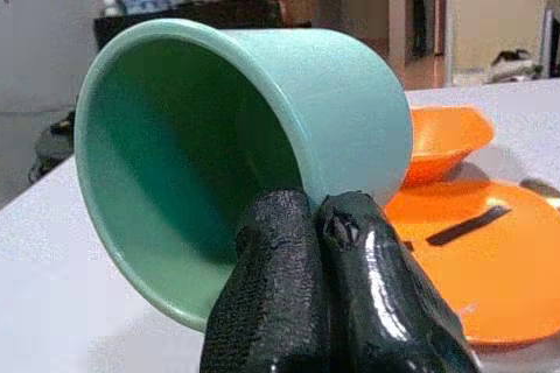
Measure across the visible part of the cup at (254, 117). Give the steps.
Physical size ≈ 9.4 cm
Opposite edges: (96, 227), (360, 44)
Apparent size = sqrt((360 - 96)^2 + (227 - 44)^2) = 321 px
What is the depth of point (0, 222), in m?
0.548
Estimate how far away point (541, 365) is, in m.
0.292
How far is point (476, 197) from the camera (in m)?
0.470
